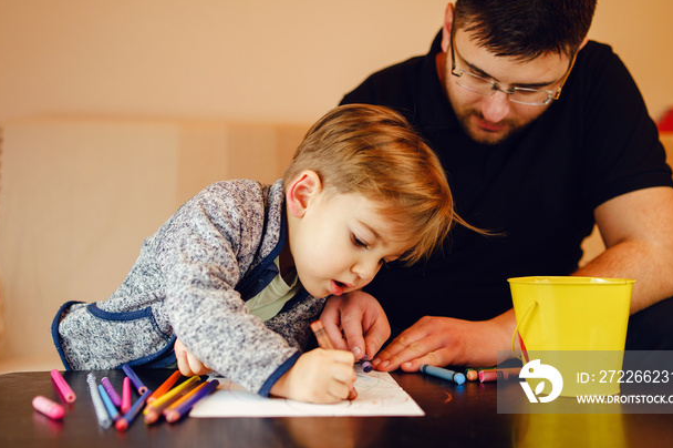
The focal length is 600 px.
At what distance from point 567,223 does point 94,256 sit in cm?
114

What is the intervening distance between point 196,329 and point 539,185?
89cm

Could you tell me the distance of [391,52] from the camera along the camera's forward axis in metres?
1.94

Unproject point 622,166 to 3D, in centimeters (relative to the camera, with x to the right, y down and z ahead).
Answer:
(58, -12, 124)

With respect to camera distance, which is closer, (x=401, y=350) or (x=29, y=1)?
(x=401, y=350)

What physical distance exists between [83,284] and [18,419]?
3.17ft

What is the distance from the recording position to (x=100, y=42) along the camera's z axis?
170cm

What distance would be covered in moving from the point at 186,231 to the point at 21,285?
35.2 inches

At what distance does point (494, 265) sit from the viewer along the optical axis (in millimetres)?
1326

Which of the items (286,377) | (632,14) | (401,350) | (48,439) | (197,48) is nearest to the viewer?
(48,439)

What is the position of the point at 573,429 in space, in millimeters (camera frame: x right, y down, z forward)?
(221, 191, 566)

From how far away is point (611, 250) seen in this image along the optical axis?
116cm

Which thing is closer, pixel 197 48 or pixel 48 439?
pixel 48 439

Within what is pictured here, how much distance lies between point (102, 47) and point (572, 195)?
1.33 metres

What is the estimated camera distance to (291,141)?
1696 millimetres

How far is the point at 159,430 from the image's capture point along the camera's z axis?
547 mm

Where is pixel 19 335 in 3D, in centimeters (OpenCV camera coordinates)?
(-78, 27, 146)

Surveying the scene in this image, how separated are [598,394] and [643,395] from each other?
0.07 m

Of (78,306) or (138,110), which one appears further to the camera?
(138,110)

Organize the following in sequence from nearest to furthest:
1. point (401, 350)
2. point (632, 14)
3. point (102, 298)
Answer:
point (401, 350) → point (102, 298) → point (632, 14)

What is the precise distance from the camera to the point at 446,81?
4.19 feet

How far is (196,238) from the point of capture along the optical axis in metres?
0.79

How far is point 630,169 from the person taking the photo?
4.02 ft
